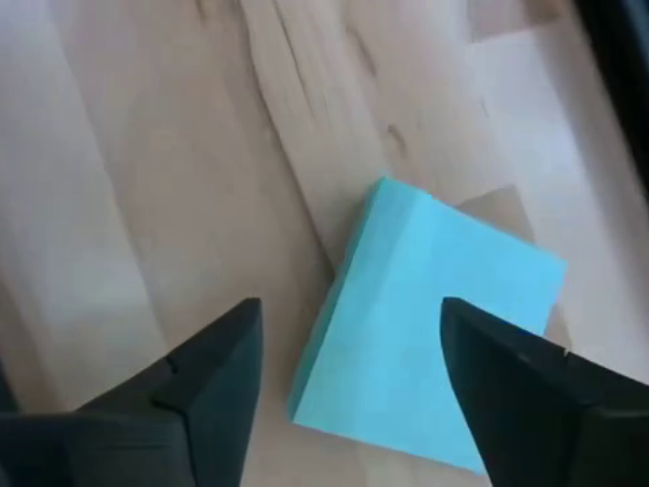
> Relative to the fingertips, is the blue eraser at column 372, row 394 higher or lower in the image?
Lower
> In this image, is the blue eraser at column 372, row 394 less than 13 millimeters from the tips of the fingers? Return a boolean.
False
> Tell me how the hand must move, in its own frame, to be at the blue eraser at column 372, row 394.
Right by 4 millimeters, down by 29 millimeters, forward by 6 millimeters
